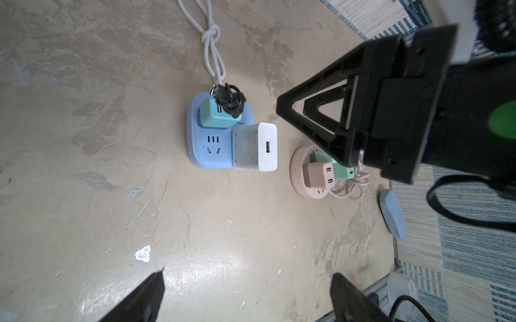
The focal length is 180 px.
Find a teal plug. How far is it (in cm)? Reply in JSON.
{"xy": [214, 117], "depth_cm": 20.2}
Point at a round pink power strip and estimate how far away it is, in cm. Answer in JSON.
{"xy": [300, 160], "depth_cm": 35.1}
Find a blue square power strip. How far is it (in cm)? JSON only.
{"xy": [208, 141], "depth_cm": 22.9}
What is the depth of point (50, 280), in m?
0.174
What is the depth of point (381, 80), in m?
0.100
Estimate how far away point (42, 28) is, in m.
0.174
